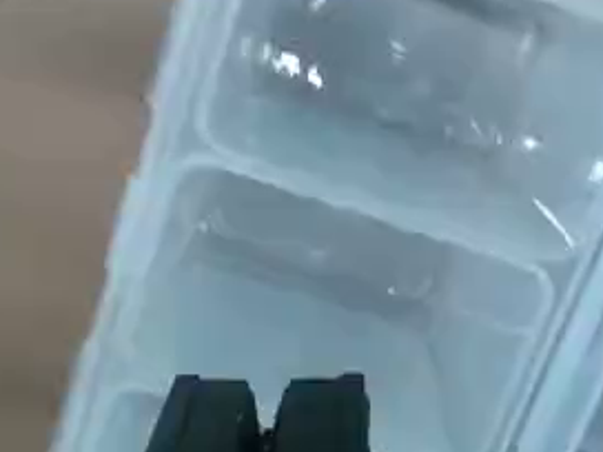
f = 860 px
(1) What's the camera depth reading for the point at (1, 149)? Roughly is fine. Tell me briefly.
Solution: That's 29 cm.
(2) Let me know the depth of the point at (526, 258). Roughly is fine. Tell me briefly.
Solution: That's 20 cm.
(3) i need the depth for the point at (329, 229)
Roughly is fine. Tell me briefly.
Solution: Around 29 cm.
(4) Estimate depth: the point at (58, 85). Roughly is fine. Tell me briefly.
Solution: It's 28 cm away.
(5) How far away from the viewer does the point at (526, 406) sit? Roughly is fine. Tell me briefly.
Solution: Somewhere near 20 cm.
(6) The point at (499, 360) and the point at (526, 258): distance? Roughly is fine. Tell me briefly.
Solution: Best guess: 4 cm.
(7) The point at (499, 360) is it farther from camera than the point at (413, 162)?
Solution: no
